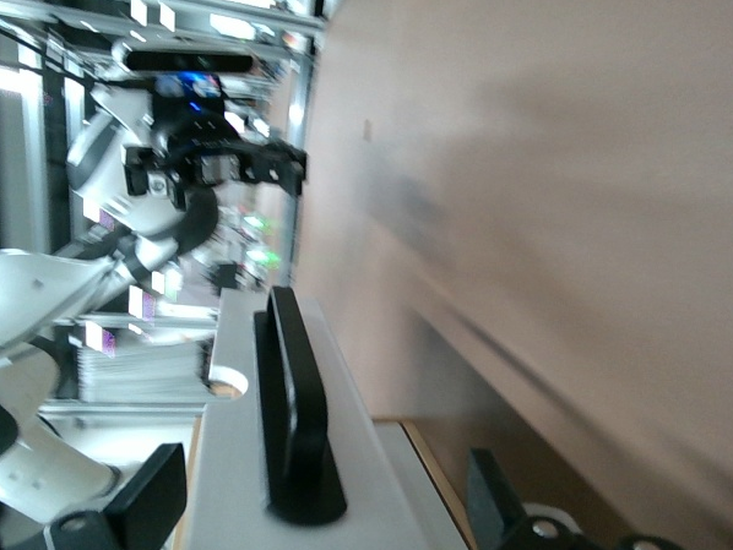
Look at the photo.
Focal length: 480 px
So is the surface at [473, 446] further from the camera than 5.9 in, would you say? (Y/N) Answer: Y
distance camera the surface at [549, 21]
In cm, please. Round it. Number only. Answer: 30
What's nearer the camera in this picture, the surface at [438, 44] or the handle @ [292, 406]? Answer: handle @ [292, 406]
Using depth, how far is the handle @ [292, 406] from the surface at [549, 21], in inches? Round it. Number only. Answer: 11
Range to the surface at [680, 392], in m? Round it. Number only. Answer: 0.19
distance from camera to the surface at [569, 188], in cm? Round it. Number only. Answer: 27
